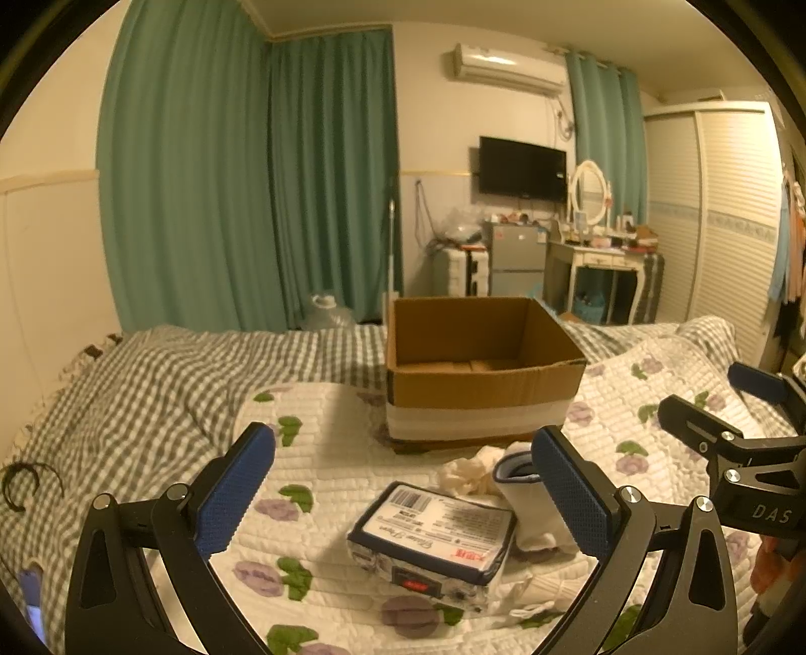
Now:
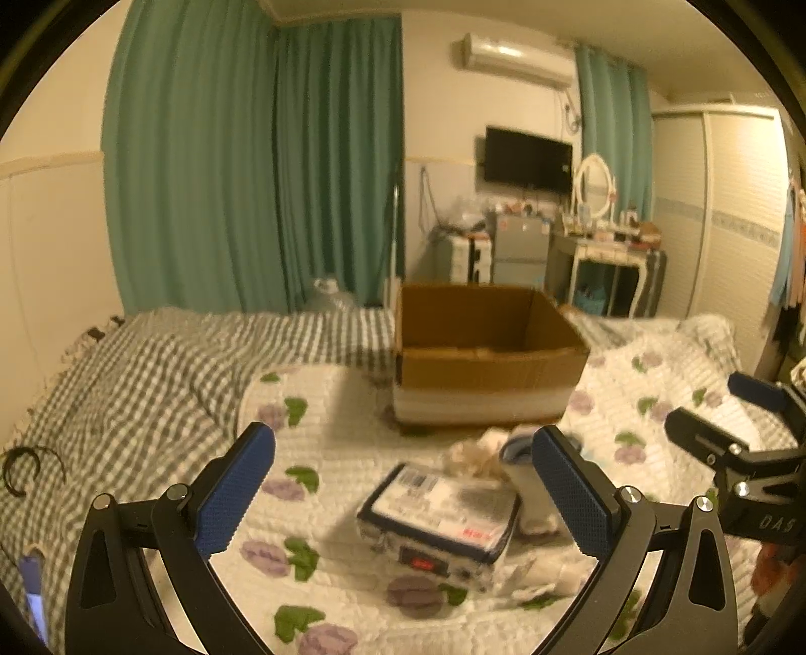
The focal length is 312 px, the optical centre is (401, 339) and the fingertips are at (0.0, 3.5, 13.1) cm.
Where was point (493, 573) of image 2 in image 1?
[488, 594]
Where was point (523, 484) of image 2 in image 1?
[519, 502]
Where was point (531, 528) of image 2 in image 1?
[528, 547]
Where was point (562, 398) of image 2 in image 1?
[560, 410]
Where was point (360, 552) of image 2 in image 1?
[353, 573]
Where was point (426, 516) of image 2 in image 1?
[418, 537]
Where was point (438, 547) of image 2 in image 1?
[430, 568]
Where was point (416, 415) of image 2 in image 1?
[410, 433]
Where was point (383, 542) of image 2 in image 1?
[375, 563]
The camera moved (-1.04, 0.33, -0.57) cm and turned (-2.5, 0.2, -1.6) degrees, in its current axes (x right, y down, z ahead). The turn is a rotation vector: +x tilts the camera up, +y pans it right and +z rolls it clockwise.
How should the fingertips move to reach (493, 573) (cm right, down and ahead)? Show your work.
In image 1: (488, 594)
Lens distortion: too large to triangulate
Estimated depth ≈ 16.2 cm
Right of the camera ≈ 6.4 cm
Down from the camera ≈ 16.0 cm
From the fingertips = (right, down, depth) − fingertips = (6.4, 16.0, 16.2) − (0.0, 3.5, 13.1) = (6.4, 12.5, 3.1) cm
Would closing now pinch that exact spot? no
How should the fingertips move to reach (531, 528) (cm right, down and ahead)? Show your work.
In image 1: (528, 547)
Lens distortion: large, but it has little effect on this depth
Without the rotation = (528, 547) rotated by (2.5, -0.2, 1.6) degrees = (518, 531)
Shift in x = 518 − 531 = -13 px
Pixels from centre = 518 − 401 = 117 px
Depth = (focal length × move right − pixels from centre × move ahead) ÷ shift = (312 × (-1.04) − 117 × (-0.57)) ÷ (-13) = (-324.48 − (-66.69)) ÷ (-13) = -257.79 ÷ (-13) = 19.8 cm
Right of the camera ≈ 10.4 cm
Down from the camera ≈ 15.0 cm
From the fingertips = (right, down, depth) − fingertips = (10.4, 15.0, 19.8) − (0.0, 3.5, 13.1) = (10.4, 11.5, 6.7) cm
Would closing now pinch that exact spot? no
